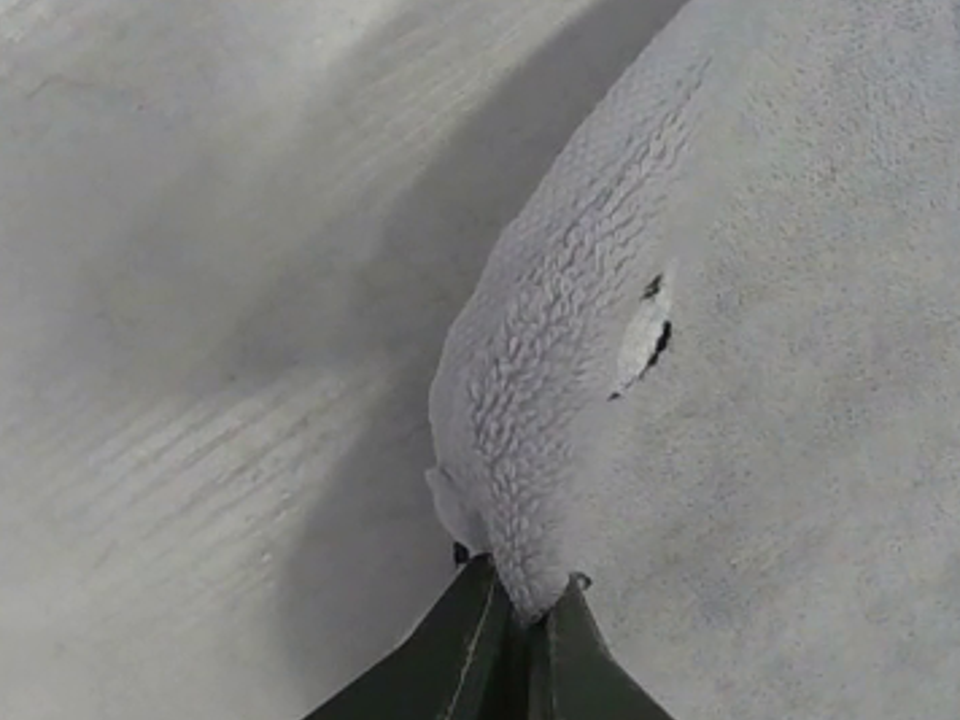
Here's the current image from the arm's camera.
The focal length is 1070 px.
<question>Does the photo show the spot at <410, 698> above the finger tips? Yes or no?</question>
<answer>no</answer>
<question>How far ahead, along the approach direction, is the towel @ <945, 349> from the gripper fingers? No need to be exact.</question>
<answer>8 centimetres</answer>
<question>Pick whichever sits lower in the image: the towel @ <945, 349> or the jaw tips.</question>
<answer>the jaw tips</answer>
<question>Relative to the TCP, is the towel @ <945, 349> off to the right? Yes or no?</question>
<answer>yes</answer>
